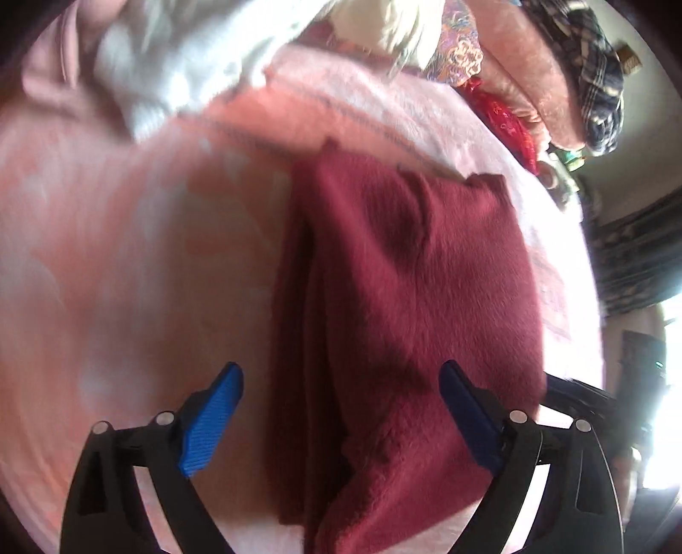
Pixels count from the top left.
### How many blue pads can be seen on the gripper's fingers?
There are two blue pads.

### The point at <128, 256> — depth?
approximately 126 mm

### depth from camera for the surface at <296, 484>
approximately 129 mm

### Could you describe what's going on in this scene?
A folded piece of dark red fabric lies on a bed covered in a pink and white patterned sheet, with two gripper fingers reaching in from the bottom of the view. More cloth, including pale, pink and plaid pieces, is piled toward the top. Bright light comes in from the right side.

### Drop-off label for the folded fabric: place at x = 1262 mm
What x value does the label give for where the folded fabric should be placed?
The label gives an x value of 1262 mm.

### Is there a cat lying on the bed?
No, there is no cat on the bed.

### Next, the distance between the point at <128, 256> and the dark red knitted sweater at <405, 277>.
approximately 175 mm

